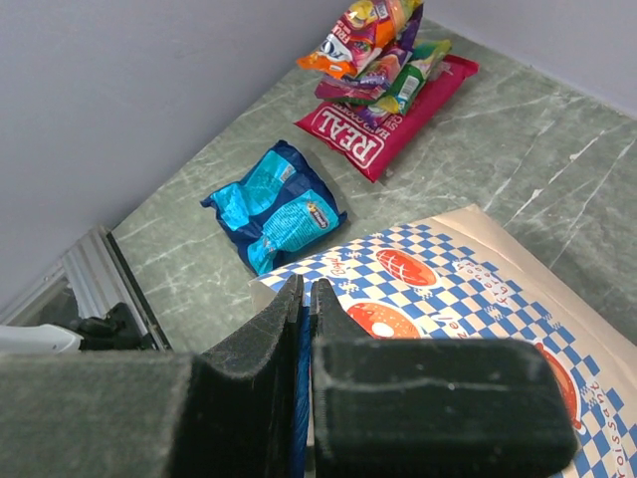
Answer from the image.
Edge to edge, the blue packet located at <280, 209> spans 6.4 inches.
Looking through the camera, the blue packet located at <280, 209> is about 22.6 inches away.
